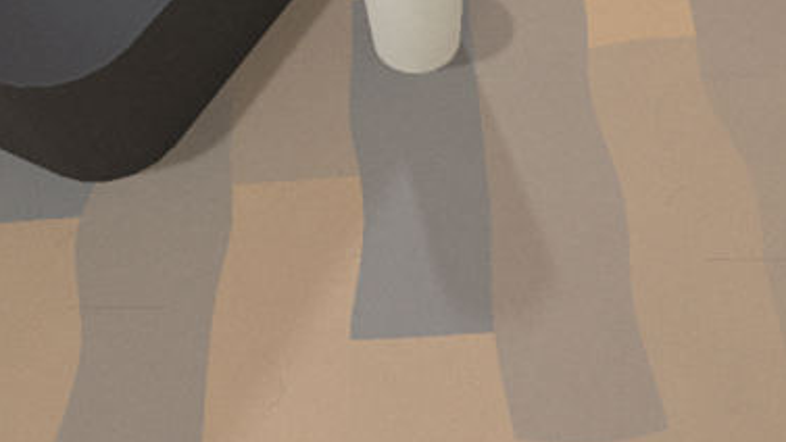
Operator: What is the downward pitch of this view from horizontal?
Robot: Around 60 degrees.
